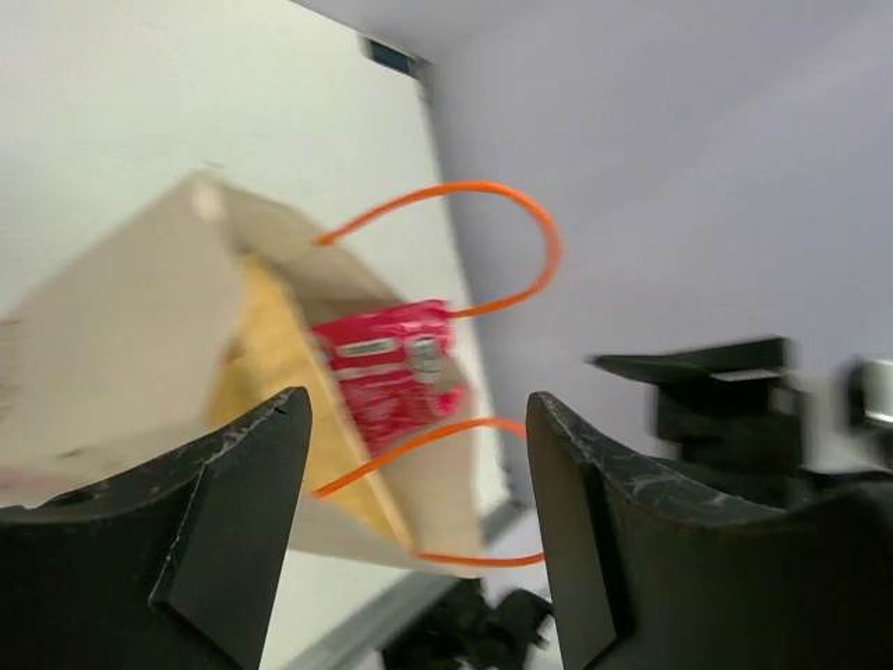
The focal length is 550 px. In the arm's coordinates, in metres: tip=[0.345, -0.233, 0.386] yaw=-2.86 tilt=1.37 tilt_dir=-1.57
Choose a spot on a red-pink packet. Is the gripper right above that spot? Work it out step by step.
Red-pink packet: pixel (391, 370)
Going straight down, the gripper lands: left of the image
Offset right in the image ≈ 0.110 m
Offset up in the image ≈ 0.055 m
Image right, in the arm's axes = (cos(yaw), sin(yaw)) = (cos(-2.86), sin(-2.86)) = (-0.961, -0.278)
Image up, in the arm's axes = (-sin(yaw), cos(yaw)) = (0.278, -0.961)
Move = offset right × image right + offset up × image up = 0.110 × (-0.961, -0.278) + 0.055 × (0.278, -0.961) = (-0.090, -0.083) m
Target = tip + move = (0.345, -0.233) + (-0.090, -0.083) = (0.255, -0.316) m
Length of the move = √((-0.090)² + (-0.083)²) = 0.122 m
Lined up (within 0.02 m)? 0.122 ≥ 0.02, so no
